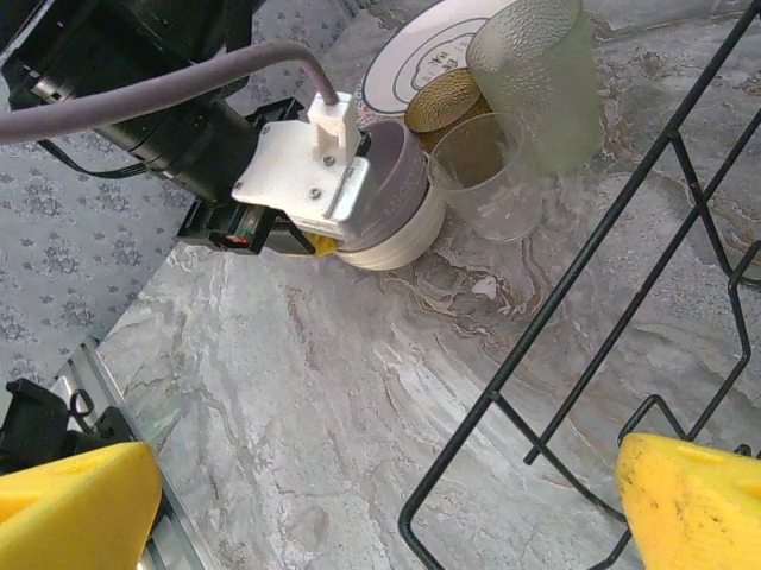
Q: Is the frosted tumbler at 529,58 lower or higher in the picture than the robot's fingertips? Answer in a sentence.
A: The frosted tumbler at 529,58 is higher in the picture.
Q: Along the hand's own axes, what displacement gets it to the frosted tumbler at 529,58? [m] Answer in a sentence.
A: My fingers reach the frosted tumbler at 529,58 once I move 0.093 metres to the right, 0.078 metres up and 0.253 metres forward.
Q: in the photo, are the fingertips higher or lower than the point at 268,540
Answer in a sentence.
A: The fingertips are higher in the photo.
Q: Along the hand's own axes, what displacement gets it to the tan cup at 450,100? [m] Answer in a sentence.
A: My fingers reach the tan cup at 450,100 once I move 0.057 metres to the right, 0.047 metres up and 0.348 metres forward.
